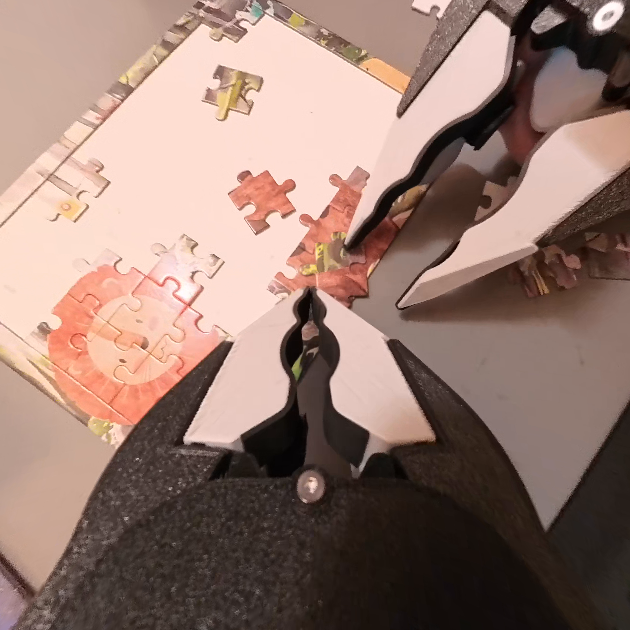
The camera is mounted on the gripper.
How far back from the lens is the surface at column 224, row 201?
I'd estimate 0.169 meters.
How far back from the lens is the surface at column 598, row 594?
I'd estimate 0.121 meters.
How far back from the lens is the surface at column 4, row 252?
I'd estimate 0.159 meters.
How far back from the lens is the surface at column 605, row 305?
I'd estimate 0.165 meters.
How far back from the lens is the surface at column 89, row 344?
I'd estimate 0.152 meters.
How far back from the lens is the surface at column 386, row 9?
I'd estimate 0.200 meters.
